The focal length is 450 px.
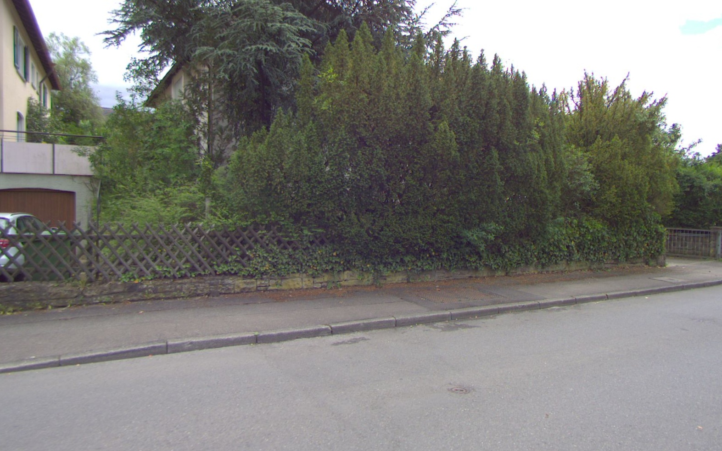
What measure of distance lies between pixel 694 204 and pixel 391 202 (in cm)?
1534

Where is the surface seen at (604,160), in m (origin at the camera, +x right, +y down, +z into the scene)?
(6.06, -1.57, 11.66)

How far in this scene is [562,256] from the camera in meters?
11.5

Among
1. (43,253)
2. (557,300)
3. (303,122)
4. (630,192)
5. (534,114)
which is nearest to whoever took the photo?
(43,253)

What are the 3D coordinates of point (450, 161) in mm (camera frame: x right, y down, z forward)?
(1627, -1118, 8302)

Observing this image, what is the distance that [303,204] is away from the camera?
7.44 metres

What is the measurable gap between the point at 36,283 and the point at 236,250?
279 cm

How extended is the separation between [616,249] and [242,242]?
1025 cm

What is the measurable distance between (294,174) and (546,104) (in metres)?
6.38

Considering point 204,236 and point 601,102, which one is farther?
point 601,102

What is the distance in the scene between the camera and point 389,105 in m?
7.53

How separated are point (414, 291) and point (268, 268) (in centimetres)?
251

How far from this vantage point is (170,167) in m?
8.88

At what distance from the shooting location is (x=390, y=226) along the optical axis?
8270 millimetres

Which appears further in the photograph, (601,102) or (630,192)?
(601,102)

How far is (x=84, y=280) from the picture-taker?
6.14 metres

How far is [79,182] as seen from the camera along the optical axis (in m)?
13.6

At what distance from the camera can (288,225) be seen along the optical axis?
7539 mm

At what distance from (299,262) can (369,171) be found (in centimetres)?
191

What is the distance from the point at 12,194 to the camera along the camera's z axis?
42.8 ft

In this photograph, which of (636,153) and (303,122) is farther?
(636,153)

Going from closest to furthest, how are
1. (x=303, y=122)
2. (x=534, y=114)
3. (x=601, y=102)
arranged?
1. (x=303, y=122)
2. (x=534, y=114)
3. (x=601, y=102)

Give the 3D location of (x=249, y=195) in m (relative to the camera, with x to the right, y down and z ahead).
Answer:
(-1.80, -0.47, 7.17)
